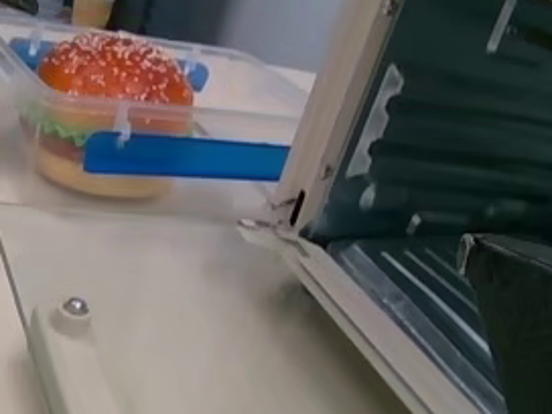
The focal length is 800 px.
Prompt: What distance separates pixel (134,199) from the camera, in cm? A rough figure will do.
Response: 45 cm

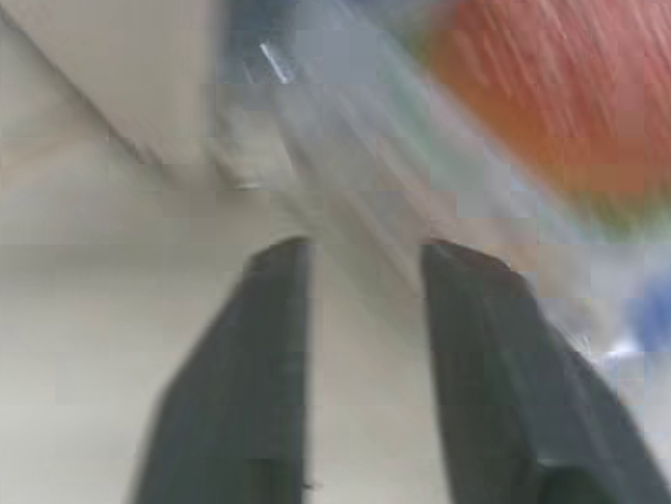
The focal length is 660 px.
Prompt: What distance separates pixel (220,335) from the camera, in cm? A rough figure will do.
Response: 8 cm

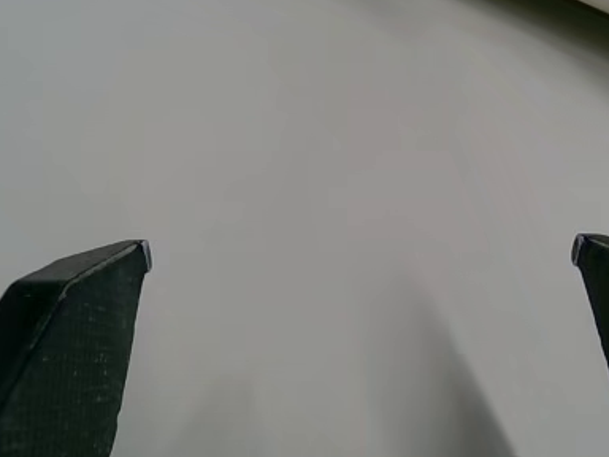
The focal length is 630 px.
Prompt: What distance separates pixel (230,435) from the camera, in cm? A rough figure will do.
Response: 12 cm

